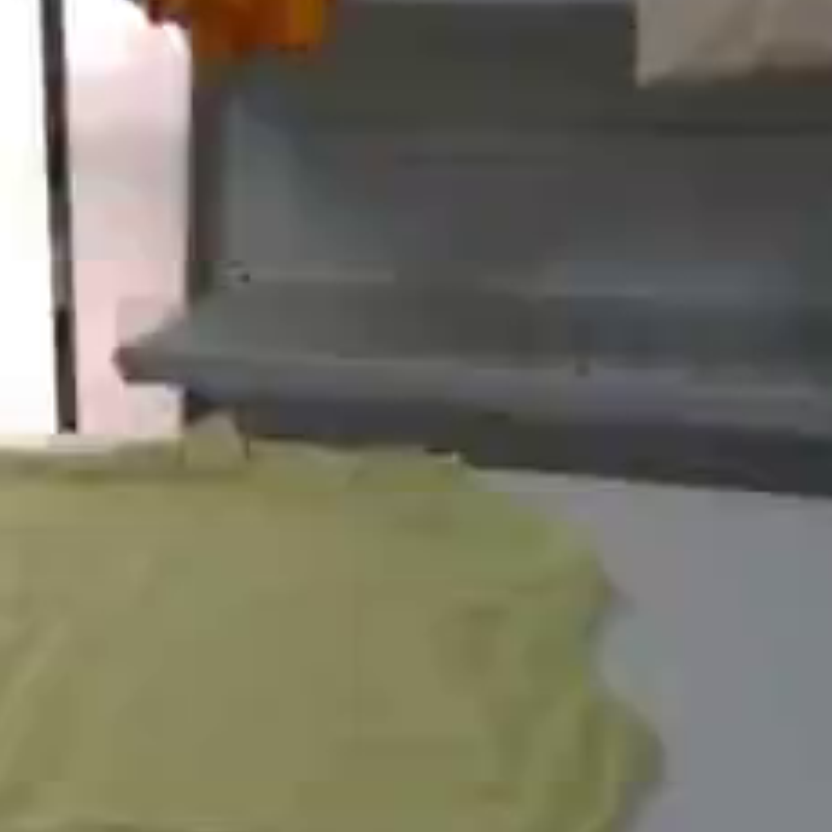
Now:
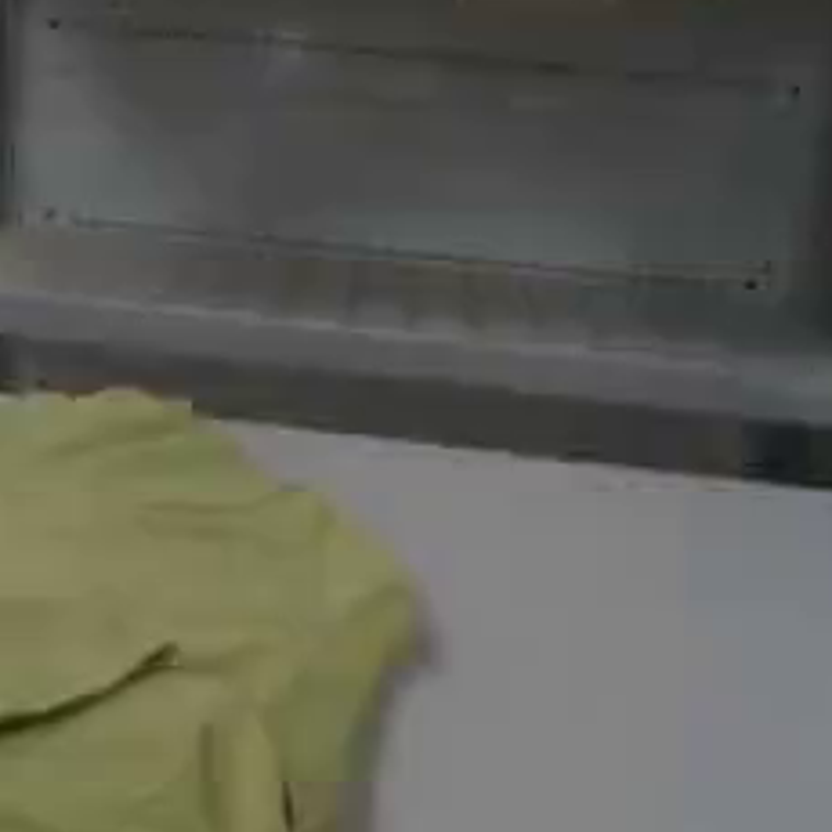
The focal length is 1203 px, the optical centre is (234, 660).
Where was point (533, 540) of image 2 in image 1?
[708, 550]
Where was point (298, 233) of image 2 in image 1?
[474, 286]
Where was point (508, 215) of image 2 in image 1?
[671, 262]
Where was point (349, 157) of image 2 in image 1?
[521, 216]
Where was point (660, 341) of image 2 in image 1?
[818, 375]
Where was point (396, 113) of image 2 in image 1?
[564, 176]
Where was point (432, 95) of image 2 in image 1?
[598, 158]
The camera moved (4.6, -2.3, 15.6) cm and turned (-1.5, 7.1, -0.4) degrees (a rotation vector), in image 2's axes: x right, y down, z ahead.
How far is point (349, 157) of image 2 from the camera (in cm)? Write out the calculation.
Same point in image 1: (521, 216)
Lens distortion: small
Corrected for the turn = (521, 216) rotated by (1.5, -7.1, 0.4) degrees = (372, 191)
Shift in y = 191 - 157 = 34 px
Pixels from centre = 191 - 660 = -469 px
Depth = (focal length · move down - pixels from centre · move ahead) / shift = (1203 · (-2.3) - (-469) · 15.6) / 34 = (-2766.9 - (-7316.4)) / 34 = 4549.5 / 34 = 133.8 cm
